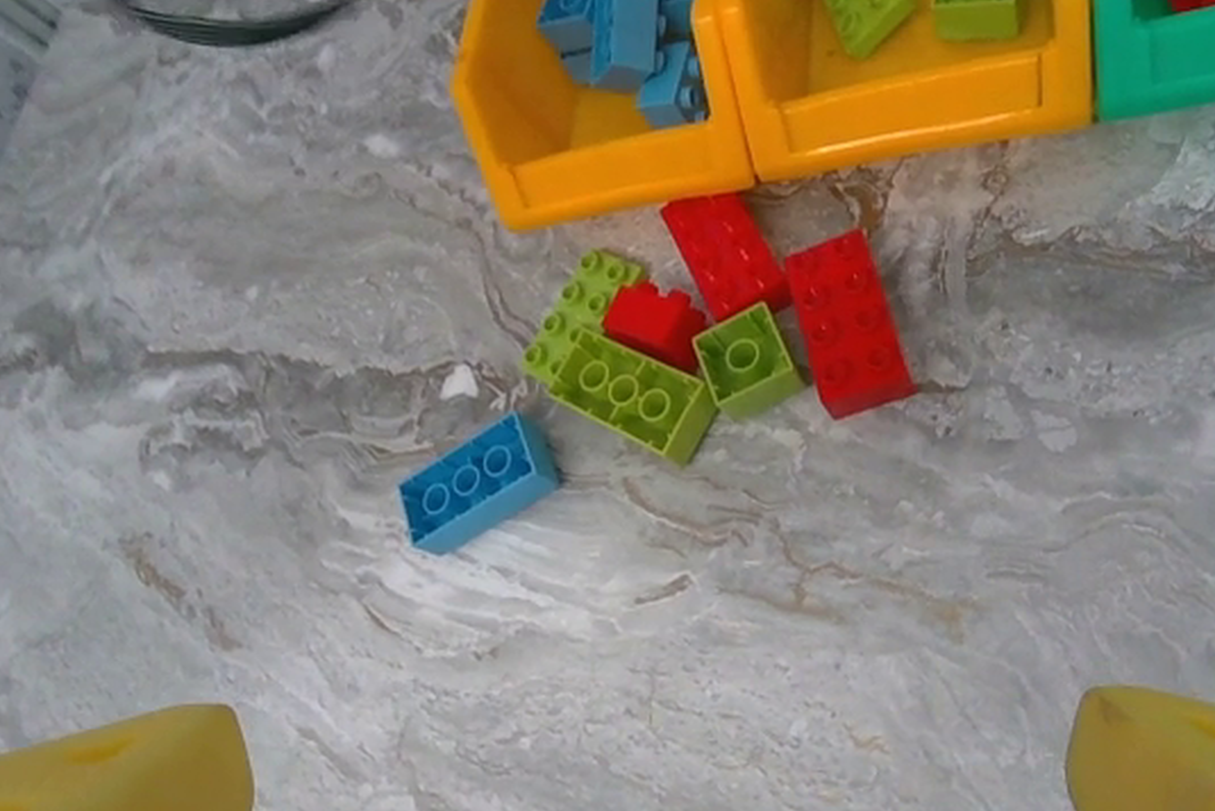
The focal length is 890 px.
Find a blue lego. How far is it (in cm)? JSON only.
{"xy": [500, 471], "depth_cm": 36.7}
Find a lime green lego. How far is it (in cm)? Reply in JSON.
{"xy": [637, 396], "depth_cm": 34.5}
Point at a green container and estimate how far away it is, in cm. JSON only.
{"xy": [1161, 60], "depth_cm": 28.0}
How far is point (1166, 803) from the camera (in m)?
0.078
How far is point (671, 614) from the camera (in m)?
0.331
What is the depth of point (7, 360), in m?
0.608
